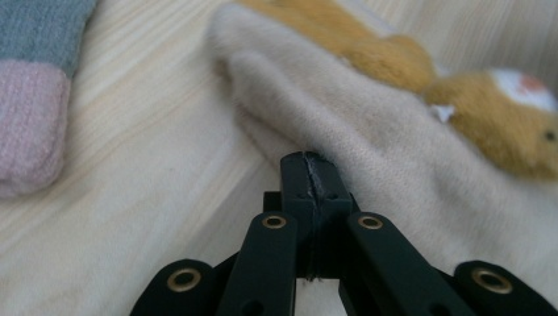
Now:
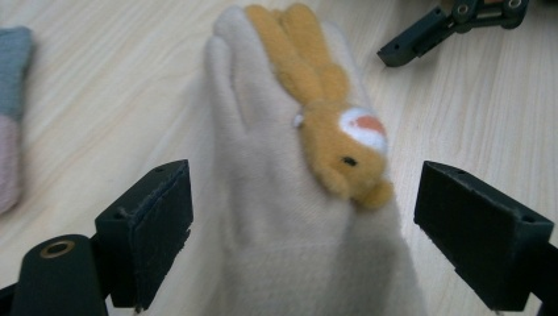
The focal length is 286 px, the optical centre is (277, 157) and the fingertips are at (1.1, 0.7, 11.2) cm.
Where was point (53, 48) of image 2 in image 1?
[121, 2]
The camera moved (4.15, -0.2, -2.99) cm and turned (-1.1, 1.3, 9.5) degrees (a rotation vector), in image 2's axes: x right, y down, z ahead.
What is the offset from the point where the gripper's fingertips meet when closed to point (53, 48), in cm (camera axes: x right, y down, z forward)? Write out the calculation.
Match in image 1: (121, 2)
Lens distortion: small
With the camera's turn undone = (121, 2) rotated by (1.1, -1.3, -9.5) degrees = (86, 22)
Disparity in x = 86 - 53 = 33 px
Pixels from centre = 86 - 277 = -191 px
Depth = (focal length · move right - pixels from centre · move ahead) / disparity = (286 · 4.15 - (-191) · (-2.99)) / 33 = (1186.9 - 571.09) / 33 = 615.81 / 33 = 18.7 cm
Right of the camera ≈ -14.8 cm
Down from the camera ≈ -7.3 cm
Offset = (right, down, depth) - fingertips = (-14.8, -7.3, 18.7) - (1.1, 0.7, 11.2) = (-15.9, -8.0, 7.5) cm
Is that point where the fingertips would close? no
